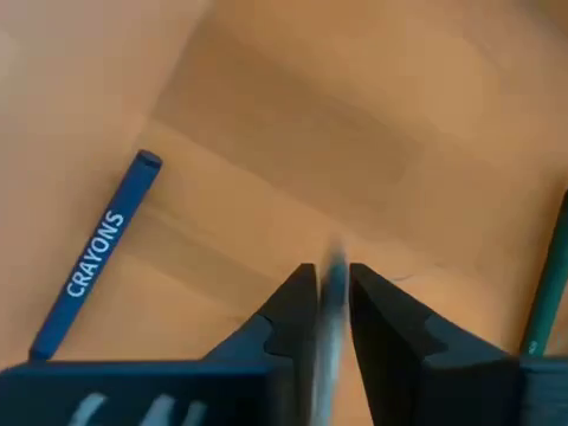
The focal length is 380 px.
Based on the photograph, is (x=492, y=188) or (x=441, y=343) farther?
(x=492, y=188)

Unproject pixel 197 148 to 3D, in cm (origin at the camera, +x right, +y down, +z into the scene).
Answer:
(-2.7, -2.0, 12.2)

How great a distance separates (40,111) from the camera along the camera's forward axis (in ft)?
0.388

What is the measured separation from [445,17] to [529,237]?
0.267ft

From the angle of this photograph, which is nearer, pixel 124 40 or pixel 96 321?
pixel 124 40

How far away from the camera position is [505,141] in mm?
125

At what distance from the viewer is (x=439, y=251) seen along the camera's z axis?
0.135 m

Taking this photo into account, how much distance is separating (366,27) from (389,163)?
1.67 inches

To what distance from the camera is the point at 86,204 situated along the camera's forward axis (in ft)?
0.413

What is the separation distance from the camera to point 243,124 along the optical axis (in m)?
0.121

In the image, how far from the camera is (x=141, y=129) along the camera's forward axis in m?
0.120

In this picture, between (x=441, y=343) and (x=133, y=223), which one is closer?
(x=441, y=343)

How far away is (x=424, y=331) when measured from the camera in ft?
0.218

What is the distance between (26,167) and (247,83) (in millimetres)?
74

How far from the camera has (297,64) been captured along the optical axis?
0.384 feet

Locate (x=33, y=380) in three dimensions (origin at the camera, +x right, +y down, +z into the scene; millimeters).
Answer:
(-24, 16, 37)

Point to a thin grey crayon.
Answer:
[327, 326]

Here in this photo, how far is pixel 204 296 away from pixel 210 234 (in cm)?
2.3
